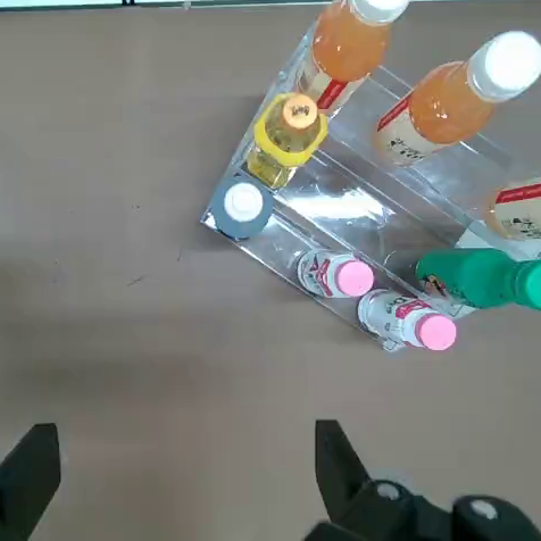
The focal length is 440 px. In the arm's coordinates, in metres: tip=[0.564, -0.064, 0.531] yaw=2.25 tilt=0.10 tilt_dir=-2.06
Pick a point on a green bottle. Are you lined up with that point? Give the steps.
Green bottle: pixel (480, 279)
Where the gripper would land: (224, 296)
Error right in the image ≈ 0.264 m
Error up in the image ≈ 0.035 m
Image right, in the arm's axes = (cos(yaw), sin(yaw)) = (cos(2.25), sin(2.25)) = (-0.628, 0.778)
Image up, in the arm's axes = (-sin(yaw), cos(yaw)) = (-0.778, -0.628)
Move = error right * image right + error up * image up = 0.264 * (-0.628, 0.778) + 0.035 * (-0.778, -0.628) = (-0.193, 0.183) m
New position = tip + move = (0.564, -0.064) + (-0.193, 0.183) = (0.371, 0.119) m
Length of the move = sqrt((-0.193)^2 + 0.183^2) = 0.266 m
Lined up (within 0.02 m)? 0.266 >= 0.02, so no
